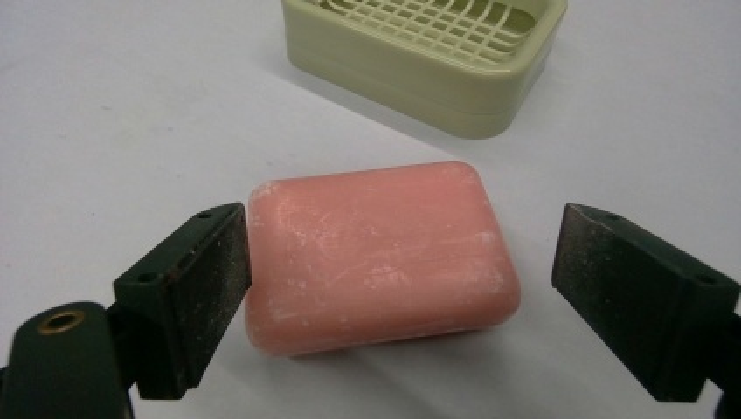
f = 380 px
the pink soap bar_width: 7.1 cm
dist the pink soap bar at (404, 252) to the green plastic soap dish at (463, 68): 8.2 cm
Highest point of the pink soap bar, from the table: 3.0 cm
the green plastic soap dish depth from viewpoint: 14.7 cm
